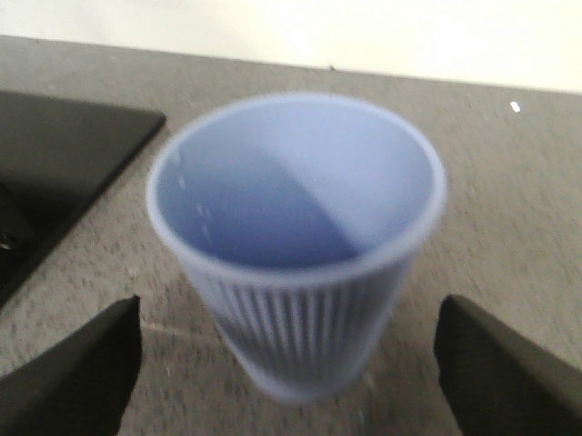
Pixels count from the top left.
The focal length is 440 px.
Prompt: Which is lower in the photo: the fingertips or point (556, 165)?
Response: The fingertips.

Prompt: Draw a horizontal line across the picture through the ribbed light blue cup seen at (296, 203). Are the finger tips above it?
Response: No.

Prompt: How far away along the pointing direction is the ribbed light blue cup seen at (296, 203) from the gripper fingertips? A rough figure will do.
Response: 6 cm forward.

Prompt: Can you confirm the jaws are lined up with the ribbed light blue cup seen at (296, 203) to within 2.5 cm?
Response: yes

